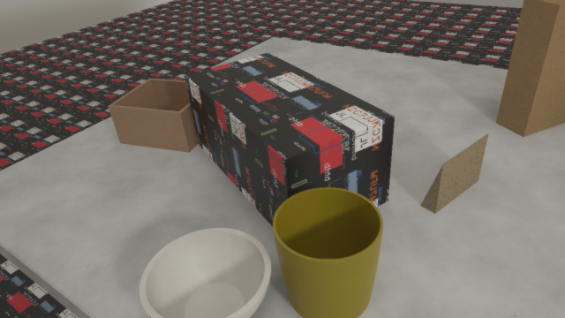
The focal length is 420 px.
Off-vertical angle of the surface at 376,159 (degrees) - 0°
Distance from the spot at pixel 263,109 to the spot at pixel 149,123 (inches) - 8 in
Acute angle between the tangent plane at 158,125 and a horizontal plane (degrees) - 90°
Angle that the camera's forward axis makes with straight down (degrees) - 57°
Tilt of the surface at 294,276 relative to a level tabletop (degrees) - 86°
